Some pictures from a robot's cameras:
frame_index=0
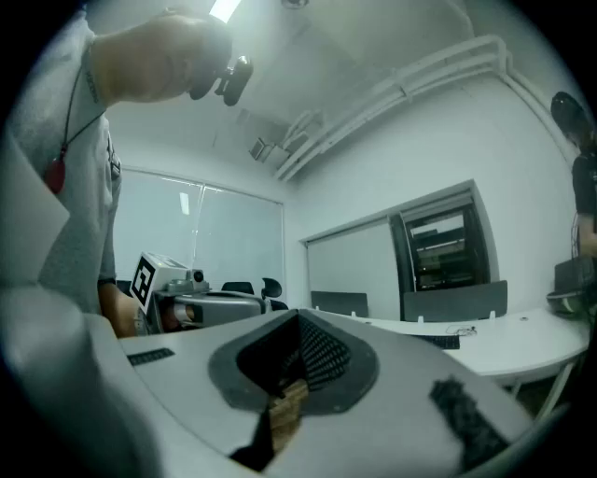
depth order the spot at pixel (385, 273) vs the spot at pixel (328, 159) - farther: the spot at pixel (328, 159)
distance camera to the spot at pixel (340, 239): 6 feet
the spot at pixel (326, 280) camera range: 6 feet
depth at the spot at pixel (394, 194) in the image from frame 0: 4 feet
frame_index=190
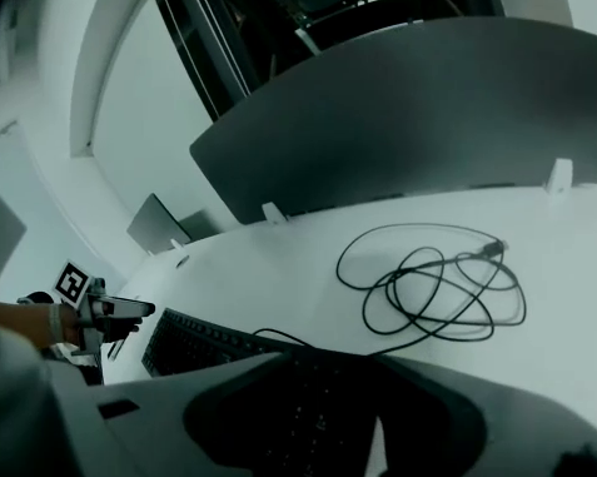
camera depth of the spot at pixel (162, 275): 2 feet
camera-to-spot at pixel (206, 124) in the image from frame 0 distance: 5 feet
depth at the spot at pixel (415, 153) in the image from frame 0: 3 feet
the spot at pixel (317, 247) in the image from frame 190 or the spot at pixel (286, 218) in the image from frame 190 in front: the spot at pixel (317, 247) in the image from frame 190
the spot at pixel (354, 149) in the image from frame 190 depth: 1 foot
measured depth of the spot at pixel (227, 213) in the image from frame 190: 3 feet
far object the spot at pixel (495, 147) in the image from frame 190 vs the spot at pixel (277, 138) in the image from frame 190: the spot at pixel (277, 138) in the image from frame 190
